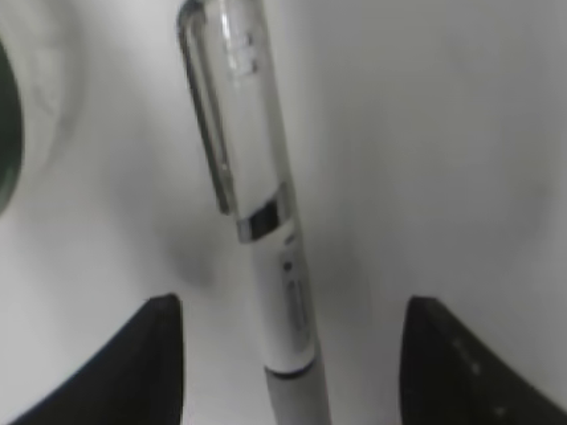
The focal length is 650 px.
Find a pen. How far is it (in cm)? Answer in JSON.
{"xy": [221, 29], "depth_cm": 11.7}
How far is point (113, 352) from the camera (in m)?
0.10
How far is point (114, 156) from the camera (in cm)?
13.6
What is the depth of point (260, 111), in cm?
12.3
